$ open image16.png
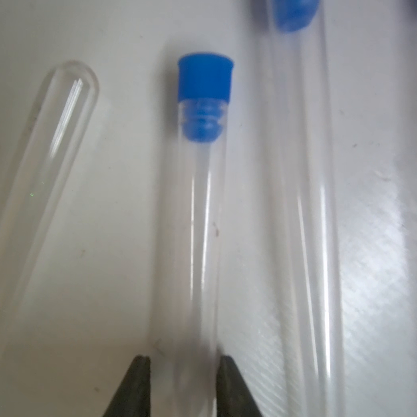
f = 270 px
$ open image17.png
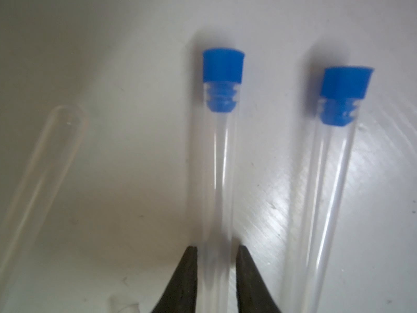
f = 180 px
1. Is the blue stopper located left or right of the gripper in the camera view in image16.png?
right
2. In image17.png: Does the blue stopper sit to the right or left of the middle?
right
